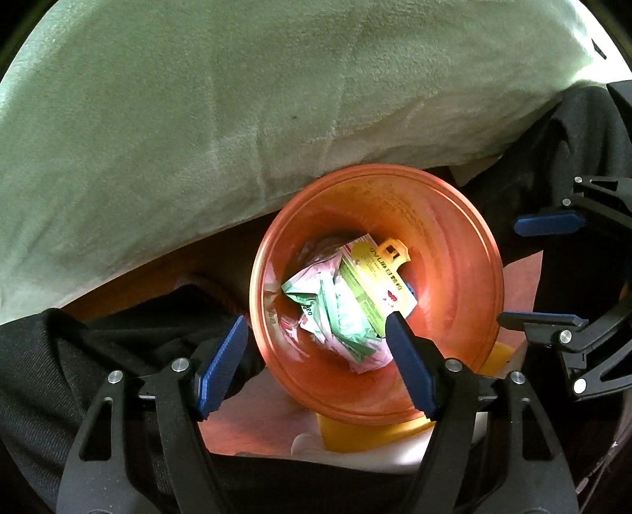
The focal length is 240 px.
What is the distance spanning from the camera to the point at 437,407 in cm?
5.9

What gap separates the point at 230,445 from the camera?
397 millimetres

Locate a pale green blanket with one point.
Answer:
(237, 99)

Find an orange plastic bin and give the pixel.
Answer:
[454,236]

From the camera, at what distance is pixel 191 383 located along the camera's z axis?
0.066 meters
